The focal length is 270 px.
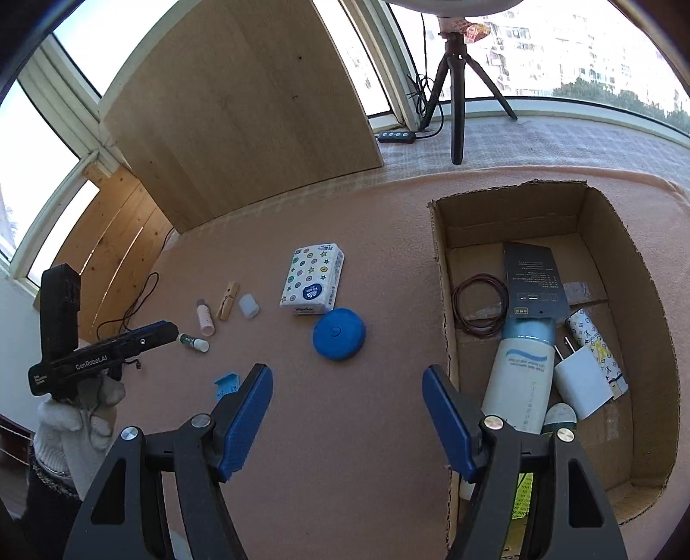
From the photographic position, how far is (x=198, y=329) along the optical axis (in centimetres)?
35.6

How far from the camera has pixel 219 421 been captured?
7.2 cm

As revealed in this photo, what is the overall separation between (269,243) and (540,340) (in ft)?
1.182

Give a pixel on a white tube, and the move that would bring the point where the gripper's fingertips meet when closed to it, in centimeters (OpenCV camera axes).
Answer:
(520, 388), offset (11.1, 2.1, 0.8)

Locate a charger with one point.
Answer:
[582,381]

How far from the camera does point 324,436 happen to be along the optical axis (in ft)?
0.688

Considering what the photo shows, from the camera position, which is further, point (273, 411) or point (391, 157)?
point (391, 157)

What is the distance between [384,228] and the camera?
11.81 inches

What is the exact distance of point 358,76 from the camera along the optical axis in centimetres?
36.5

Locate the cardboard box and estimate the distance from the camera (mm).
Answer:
(444, 302), 161 mm

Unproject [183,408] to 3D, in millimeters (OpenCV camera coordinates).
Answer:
(-224, 151, 294)

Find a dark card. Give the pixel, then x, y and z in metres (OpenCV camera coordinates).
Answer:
(533,280), at (0.150, -0.015, 0.176)

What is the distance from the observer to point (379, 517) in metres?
0.156

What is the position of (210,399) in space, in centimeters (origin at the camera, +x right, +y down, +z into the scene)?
(-16.7, 12.4, 28.1)

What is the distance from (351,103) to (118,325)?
0.695m

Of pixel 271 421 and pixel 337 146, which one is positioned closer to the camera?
pixel 271 421

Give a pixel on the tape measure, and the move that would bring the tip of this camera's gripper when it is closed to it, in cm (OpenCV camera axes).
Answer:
[340, 334], offset (-0.7, -0.4, 11.1)

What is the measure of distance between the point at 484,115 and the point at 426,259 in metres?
0.346

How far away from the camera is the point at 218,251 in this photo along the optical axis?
44.2 centimetres

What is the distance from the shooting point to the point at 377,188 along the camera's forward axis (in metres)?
0.339

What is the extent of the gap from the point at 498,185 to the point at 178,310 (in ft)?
1.746
